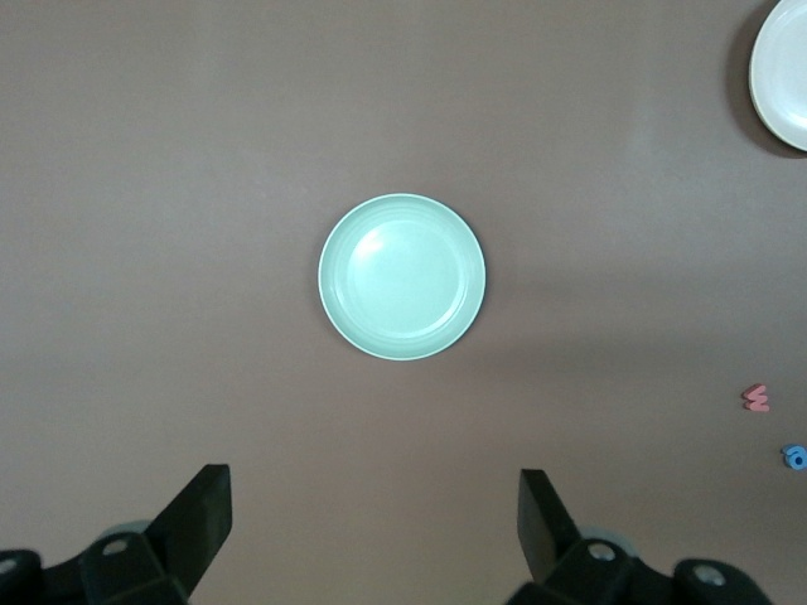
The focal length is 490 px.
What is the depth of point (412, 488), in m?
0.647
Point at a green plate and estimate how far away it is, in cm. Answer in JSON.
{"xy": [400, 276], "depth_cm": 60.3}
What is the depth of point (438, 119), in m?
0.583
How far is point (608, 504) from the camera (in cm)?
65.0
